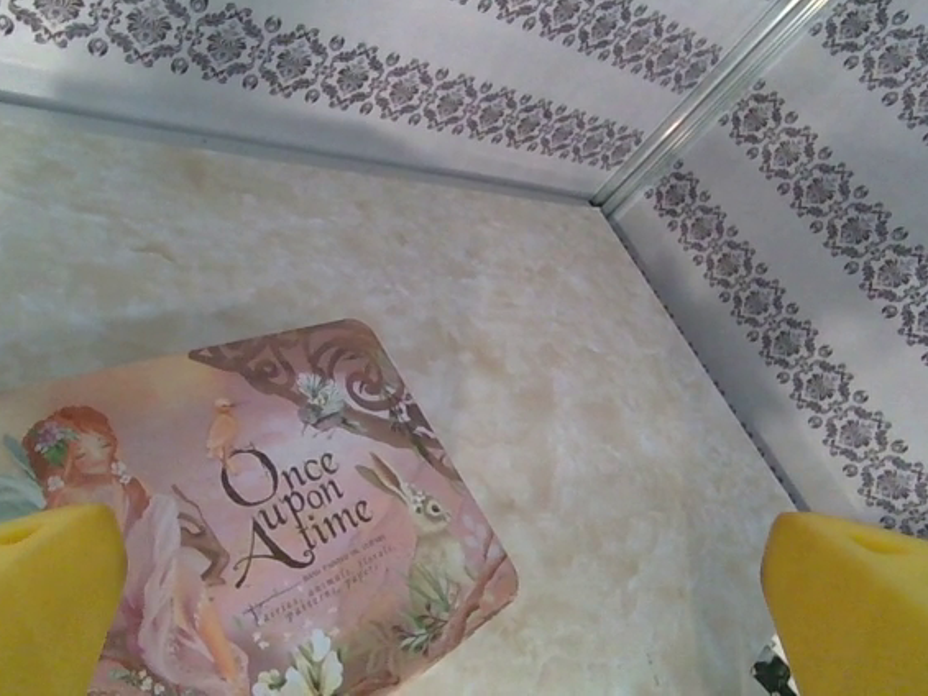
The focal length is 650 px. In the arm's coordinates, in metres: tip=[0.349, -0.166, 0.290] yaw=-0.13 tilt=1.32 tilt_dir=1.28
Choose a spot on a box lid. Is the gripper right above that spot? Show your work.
Box lid: at (252, 516)
Where the gripper would land: below the picture
Gap right in the picture ≈ 0.020 m
Gap up in the picture ≈ 0.096 m
Picture right, in the arm's axes = (cos(yaw), sin(yaw)) = (cos(-0.13), sin(-0.13)) = (0.992, -0.130)
Picture up, in the arm's axes = (-sin(yaw), cos(yaw)) = (0.130, 0.992)
Move = gap right × picture right + gap up × picture up = 0.020 × (0.992, -0.130) + 0.096 × (0.130, 0.992) = (0.032, 0.093) m
New position = tip + move = (0.349, -0.166) + (0.032, 0.093) = (0.381, -0.073) m
Length of the move = √(0.032² + 0.093²) = 0.098 m
Lined up (within 0.02 m)? 0.098 ≥ 0.02, so no
